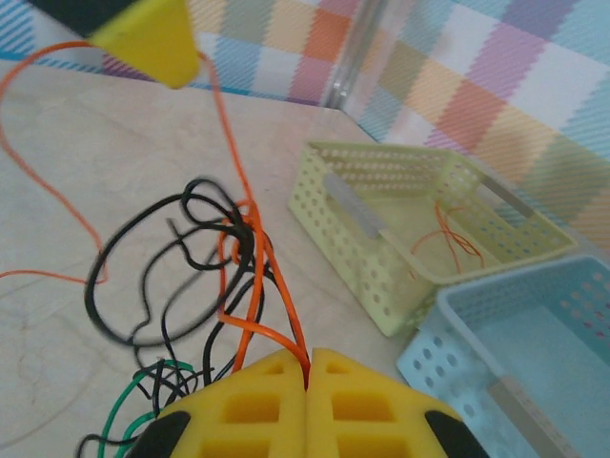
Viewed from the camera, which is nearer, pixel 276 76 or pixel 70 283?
pixel 70 283

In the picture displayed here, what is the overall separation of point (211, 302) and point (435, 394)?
0.18 metres

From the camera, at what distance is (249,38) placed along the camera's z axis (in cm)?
66.6

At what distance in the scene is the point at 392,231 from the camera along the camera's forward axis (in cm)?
47.0

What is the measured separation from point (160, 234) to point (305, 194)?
0.15 meters

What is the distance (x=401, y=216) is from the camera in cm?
50.7

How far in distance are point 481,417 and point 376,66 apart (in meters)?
0.68

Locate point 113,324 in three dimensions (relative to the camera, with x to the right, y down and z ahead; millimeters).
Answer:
(-127, 64, 252)

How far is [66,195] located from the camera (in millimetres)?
329

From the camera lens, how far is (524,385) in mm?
338

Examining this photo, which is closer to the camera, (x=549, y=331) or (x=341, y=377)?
(x=341, y=377)

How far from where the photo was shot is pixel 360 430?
0.06 meters

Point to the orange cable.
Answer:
[255,287]

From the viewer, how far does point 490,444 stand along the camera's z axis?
9.31 inches

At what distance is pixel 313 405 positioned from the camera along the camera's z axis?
2.56 inches

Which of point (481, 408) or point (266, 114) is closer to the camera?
point (481, 408)

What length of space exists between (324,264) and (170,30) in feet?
0.93

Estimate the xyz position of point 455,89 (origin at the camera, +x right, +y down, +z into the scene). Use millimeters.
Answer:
(254, -232, 612)
